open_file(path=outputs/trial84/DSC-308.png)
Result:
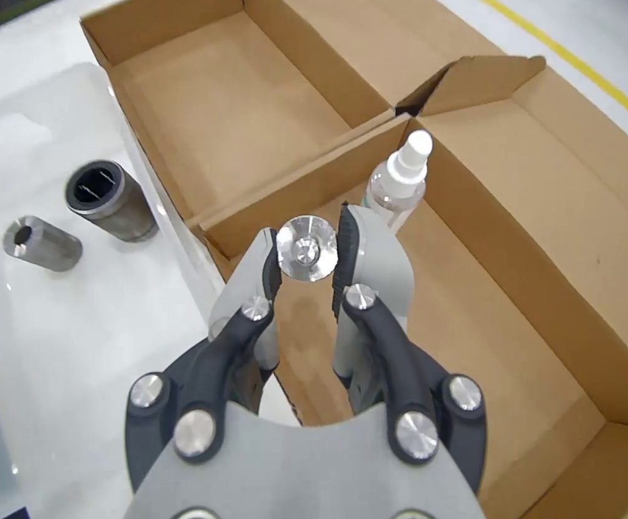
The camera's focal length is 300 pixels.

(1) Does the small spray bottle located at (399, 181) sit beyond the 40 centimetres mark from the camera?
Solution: No
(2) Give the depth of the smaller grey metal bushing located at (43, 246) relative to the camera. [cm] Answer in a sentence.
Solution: The depth of the smaller grey metal bushing located at (43, 246) is 24.7 centimetres.
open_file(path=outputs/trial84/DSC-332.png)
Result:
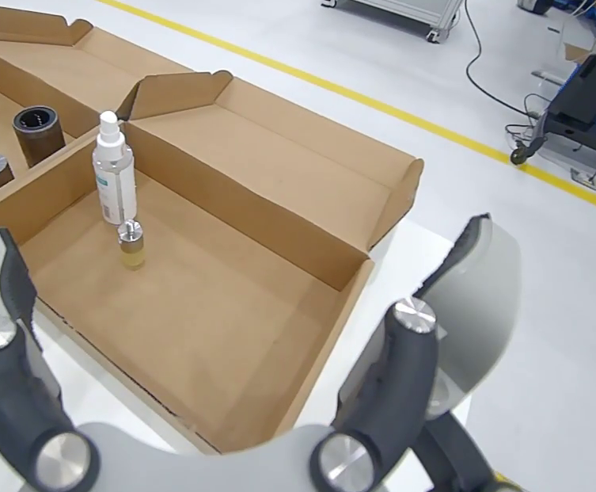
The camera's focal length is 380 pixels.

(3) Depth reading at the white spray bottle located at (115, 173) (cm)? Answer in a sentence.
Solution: Along the camera's viewing axis, the white spray bottle located at (115, 173) is 34.5 centimetres out.
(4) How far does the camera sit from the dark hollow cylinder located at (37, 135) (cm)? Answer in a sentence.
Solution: The z-distance from the camera to the dark hollow cylinder located at (37, 135) is 37.2 centimetres.
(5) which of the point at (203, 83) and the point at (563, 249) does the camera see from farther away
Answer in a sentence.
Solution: Comparing the point at (563, 249) and the point at (203, 83), the more distant object is the point at (563, 249).
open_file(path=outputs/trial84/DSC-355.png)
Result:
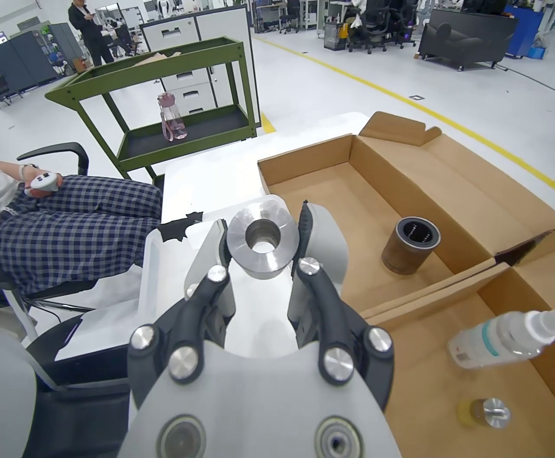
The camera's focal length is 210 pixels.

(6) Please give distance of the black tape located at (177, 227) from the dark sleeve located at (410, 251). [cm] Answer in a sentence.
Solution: The segment joining the black tape located at (177, 227) and the dark sleeve located at (410, 251) has a length of 30.9 centimetres.
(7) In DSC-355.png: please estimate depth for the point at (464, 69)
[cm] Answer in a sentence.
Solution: The picture puts the point at (464, 69) at a depth of 252.4 centimetres.
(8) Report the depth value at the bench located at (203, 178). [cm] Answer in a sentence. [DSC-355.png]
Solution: The picture puts the bench located at (203, 178) at a depth of 51.1 centimetres.
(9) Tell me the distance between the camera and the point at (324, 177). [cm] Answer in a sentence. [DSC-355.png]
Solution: The depth of the point at (324, 177) is 44.6 centimetres.
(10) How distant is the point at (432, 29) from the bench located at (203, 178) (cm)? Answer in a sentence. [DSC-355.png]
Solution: The segment joining the bench located at (203, 178) and the point at (432, 29) has a length of 407.7 centimetres.
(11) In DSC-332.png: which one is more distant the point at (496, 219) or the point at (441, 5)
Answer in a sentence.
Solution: Between the point at (441, 5) and the point at (496, 219), the one that lies farther from the camera is the point at (441, 5).
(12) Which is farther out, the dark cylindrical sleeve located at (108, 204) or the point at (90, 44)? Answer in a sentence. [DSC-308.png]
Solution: Given the dark cylindrical sleeve located at (108, 204) and the point at (90, 44), the farther one from the lens is the point at (90, 44).
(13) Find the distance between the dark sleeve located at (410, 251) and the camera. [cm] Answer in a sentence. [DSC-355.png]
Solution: The camera is separated from the dark sleeve located at (410, 251) by 24.9 centimetres.
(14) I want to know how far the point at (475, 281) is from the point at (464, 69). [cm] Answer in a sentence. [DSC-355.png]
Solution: Going straight from the point at (475, 281) to the point at (464, 69) covers 398.6 centimetres.
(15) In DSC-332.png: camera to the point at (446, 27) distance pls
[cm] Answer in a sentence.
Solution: The picture puts the point at (446, 27) at a depth of 272.0 centimetres.
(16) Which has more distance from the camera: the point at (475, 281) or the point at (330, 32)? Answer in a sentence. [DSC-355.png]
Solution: Given the point at (330, 32) and the point at (475, 281), the farther one from the lens is the point at (330, 32).
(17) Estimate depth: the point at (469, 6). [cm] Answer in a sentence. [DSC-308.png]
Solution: The point at (469, 6) lies at roughly 134.5 centimetres from the camera.
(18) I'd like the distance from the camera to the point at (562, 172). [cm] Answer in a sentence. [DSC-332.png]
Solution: From where the picture was taken, the point at (562, 172) is about 204.5 centimetres away.
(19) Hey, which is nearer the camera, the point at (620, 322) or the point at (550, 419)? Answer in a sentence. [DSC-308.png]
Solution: Depth-wise, of the point at (620, 322) and the point at (550, 419), the nearer is the point at (620, 322).
